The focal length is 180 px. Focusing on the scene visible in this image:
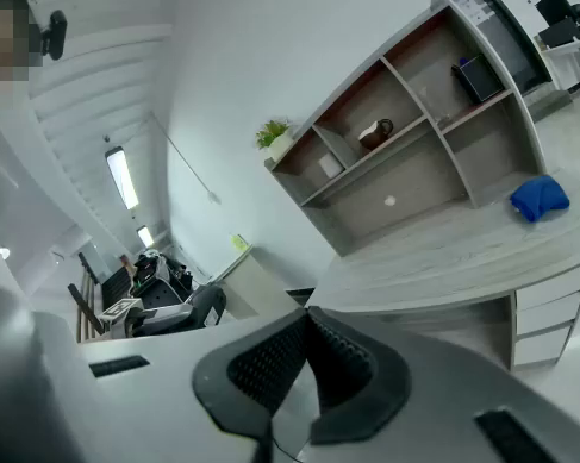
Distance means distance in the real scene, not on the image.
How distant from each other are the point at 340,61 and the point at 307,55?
141mm

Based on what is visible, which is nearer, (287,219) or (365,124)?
(365,124)

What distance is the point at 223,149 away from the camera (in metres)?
1.18

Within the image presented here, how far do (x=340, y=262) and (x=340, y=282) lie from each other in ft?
0.54

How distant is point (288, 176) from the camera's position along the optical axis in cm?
84.7

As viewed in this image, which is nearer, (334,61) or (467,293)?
(467,293)

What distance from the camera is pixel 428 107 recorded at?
0.39 metres

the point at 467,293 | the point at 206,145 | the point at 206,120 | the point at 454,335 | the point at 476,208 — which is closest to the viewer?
the point at 467,293

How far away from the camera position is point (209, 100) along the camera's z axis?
982 millimetres

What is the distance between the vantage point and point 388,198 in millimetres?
686

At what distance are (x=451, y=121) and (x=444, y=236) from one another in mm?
343

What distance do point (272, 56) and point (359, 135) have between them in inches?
20.99

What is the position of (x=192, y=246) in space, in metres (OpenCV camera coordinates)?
(-1.960, 0.319, 3.448)

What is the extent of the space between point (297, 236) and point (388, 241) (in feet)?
2.30

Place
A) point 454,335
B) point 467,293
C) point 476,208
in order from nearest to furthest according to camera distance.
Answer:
point 467,293 → point 476,208 → point 454,335

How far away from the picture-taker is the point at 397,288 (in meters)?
0.44

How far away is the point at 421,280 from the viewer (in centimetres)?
39.9

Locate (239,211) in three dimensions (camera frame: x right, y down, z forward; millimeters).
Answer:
(-435, -173, 1543)

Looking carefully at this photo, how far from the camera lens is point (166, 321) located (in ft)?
0.71

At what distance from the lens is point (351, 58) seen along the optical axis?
45.1 cm

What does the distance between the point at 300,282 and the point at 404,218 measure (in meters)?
1.19

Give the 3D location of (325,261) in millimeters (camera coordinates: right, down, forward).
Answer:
(252, 214, 1256)
